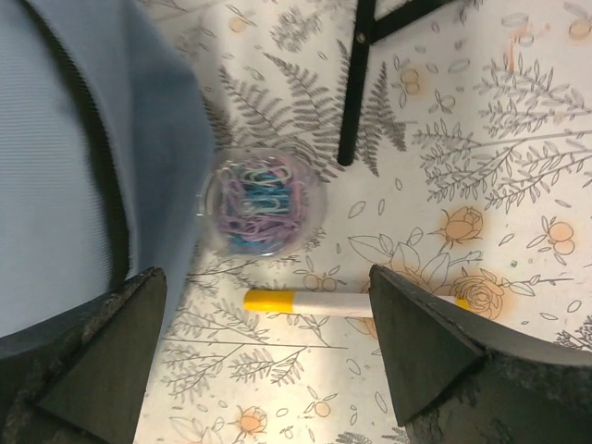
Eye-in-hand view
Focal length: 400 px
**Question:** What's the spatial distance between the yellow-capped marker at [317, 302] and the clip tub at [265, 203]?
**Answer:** The yellow-capped marker at [317, 302] and the clip tub at [265, 203] are 65 millimeters apart.

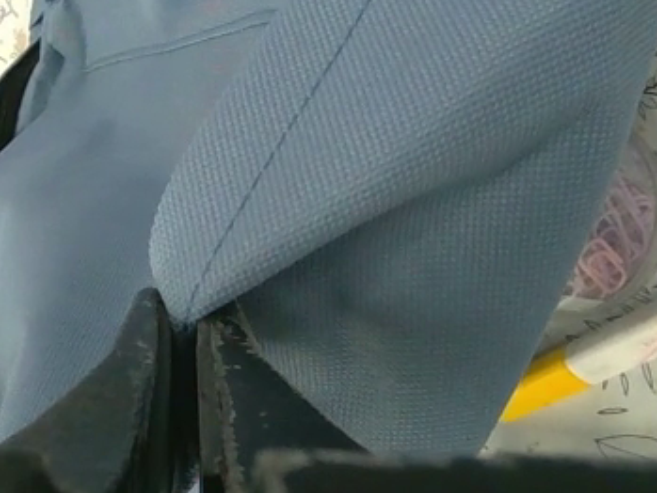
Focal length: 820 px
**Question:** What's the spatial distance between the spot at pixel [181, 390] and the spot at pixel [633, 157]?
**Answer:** The spot at pixel [181, 390] and the spot at pixel [633, 157] are 176 millimeters apart.

